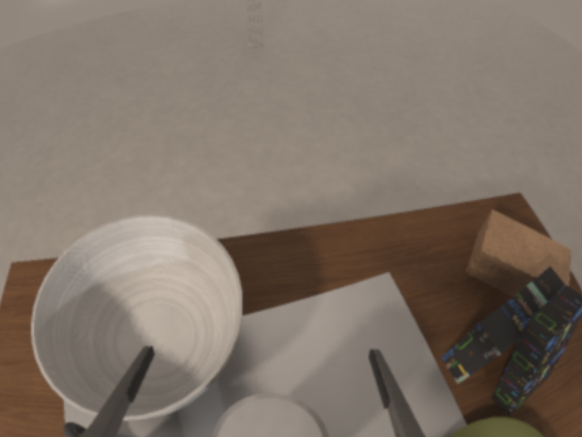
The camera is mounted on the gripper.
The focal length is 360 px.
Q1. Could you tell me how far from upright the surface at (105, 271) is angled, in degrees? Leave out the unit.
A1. 31

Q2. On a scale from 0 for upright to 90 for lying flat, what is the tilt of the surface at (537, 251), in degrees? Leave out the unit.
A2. 90

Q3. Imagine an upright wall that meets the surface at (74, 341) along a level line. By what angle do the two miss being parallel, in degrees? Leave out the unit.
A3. 34

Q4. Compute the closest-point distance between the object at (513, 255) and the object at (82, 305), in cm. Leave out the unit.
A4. 25.0

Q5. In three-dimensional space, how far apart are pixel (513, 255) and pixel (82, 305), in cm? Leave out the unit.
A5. 45.4

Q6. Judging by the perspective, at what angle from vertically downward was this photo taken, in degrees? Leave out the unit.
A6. 40

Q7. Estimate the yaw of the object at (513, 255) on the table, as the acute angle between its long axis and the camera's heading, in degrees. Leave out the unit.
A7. 57

